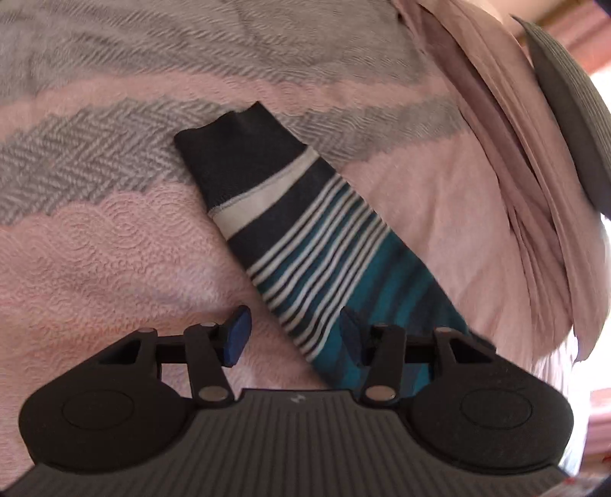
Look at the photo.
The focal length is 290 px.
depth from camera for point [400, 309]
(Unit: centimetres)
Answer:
~19.2 centimetres
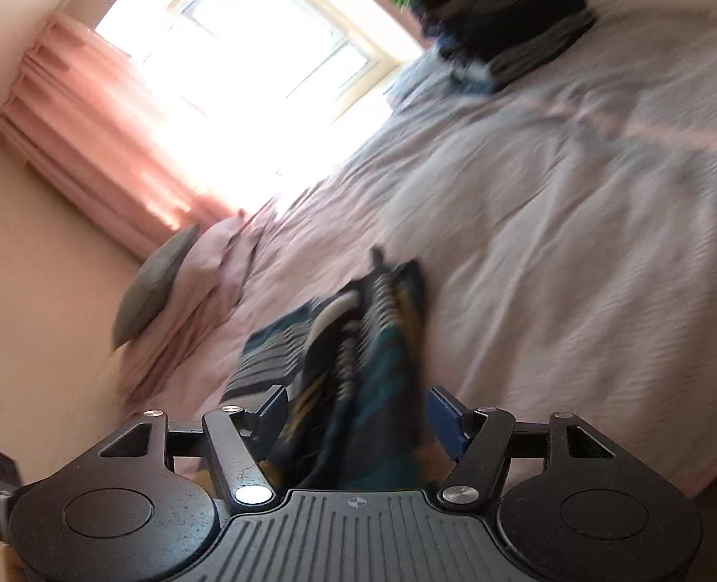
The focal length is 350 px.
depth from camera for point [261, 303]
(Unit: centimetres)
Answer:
~69.1 centimetres
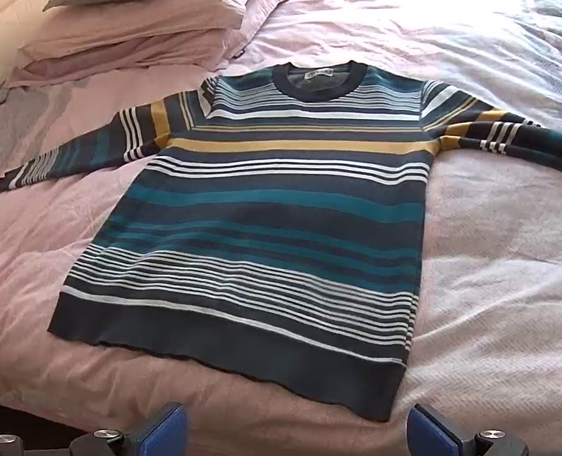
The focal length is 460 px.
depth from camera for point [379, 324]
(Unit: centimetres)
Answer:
~45.2 centimetres
